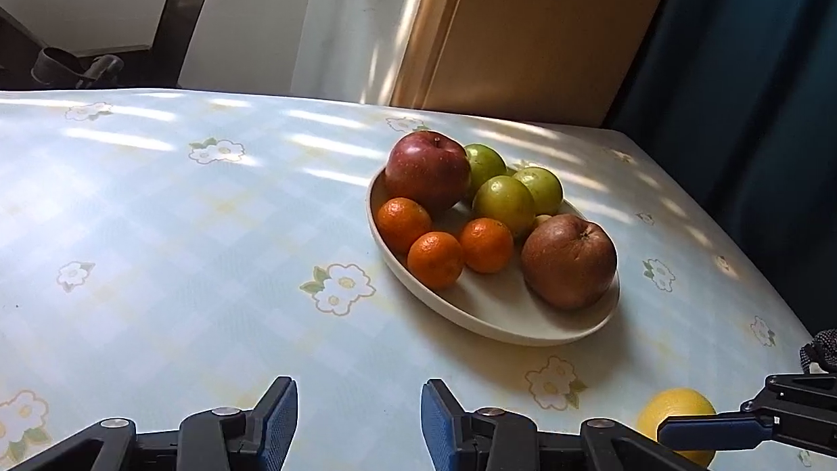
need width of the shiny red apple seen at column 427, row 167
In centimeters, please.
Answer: About 5.8 centimeters.
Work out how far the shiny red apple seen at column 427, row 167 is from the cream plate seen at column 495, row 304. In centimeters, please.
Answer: About 10.1 centimeters.
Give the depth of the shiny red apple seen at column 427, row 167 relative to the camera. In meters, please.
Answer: About 0.330 meters.
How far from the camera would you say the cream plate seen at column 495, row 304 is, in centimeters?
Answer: About 32.4 centimeters.
